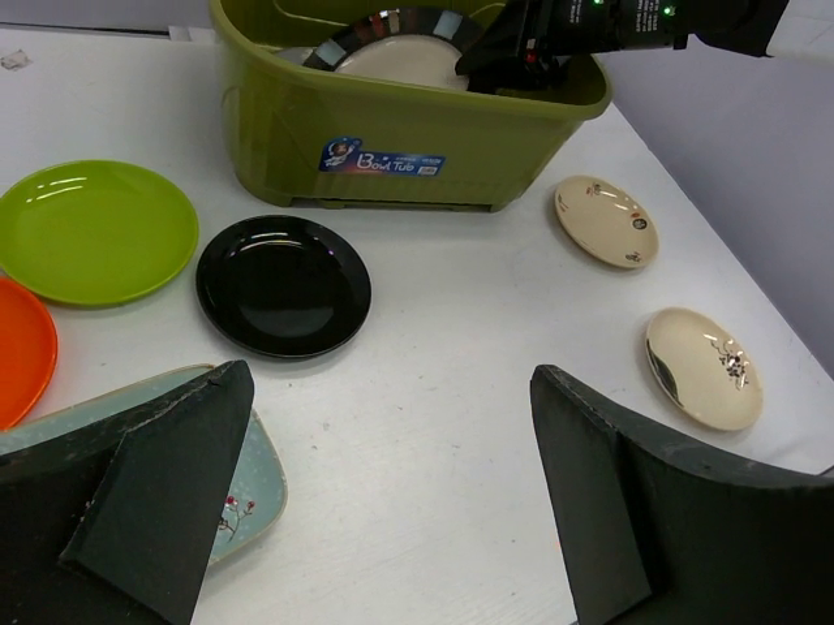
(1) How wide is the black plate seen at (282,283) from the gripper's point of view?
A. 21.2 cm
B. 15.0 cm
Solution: B
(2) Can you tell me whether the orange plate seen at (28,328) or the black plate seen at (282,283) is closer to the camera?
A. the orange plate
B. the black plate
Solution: A
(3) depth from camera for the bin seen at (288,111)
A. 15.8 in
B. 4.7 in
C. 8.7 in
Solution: A
